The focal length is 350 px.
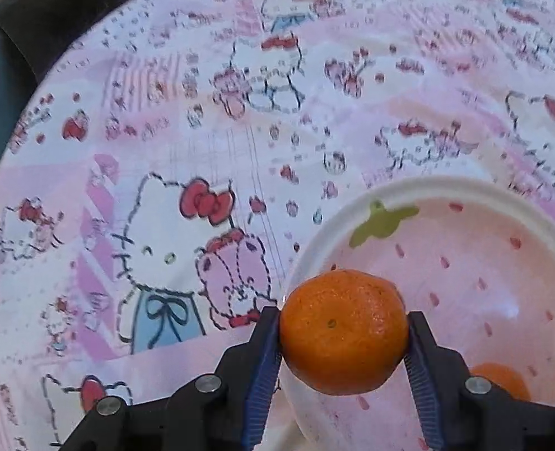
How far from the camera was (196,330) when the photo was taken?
0.630ft

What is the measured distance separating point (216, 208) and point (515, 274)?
0.206 meters

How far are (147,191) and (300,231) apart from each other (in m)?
0.124

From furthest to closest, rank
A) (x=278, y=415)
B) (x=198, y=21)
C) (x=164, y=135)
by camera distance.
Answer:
1. (x=198, y=21)
2. (x=164, y=135)
3. (x=278, y=415)

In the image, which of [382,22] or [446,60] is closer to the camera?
[446,60]

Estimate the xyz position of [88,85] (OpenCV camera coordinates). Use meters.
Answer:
(-0.196, -0.138, 0.290)

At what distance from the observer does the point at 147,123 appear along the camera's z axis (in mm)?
287

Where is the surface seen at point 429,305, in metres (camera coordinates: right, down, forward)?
(0.090, 0.049, 0.190)

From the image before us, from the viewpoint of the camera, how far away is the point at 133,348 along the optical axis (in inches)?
7.46

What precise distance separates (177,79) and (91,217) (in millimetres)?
165

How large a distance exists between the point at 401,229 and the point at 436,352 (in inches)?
5.29

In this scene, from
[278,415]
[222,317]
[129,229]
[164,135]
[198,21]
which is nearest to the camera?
[278,415]

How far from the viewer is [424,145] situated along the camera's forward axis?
0.801 feet

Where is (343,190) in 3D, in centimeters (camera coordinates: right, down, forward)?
(4.4, -2.4, 23.1)

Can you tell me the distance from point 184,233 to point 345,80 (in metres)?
0.197

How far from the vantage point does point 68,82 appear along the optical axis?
0.282 meters

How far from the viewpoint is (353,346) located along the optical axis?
0.093 metres

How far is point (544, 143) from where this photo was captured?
216 mm

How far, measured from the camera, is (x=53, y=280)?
8.12 inches

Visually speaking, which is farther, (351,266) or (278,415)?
(351,266)

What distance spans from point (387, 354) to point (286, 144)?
196 mm

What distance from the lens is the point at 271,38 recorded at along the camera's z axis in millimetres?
345

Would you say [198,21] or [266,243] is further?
[198,21]
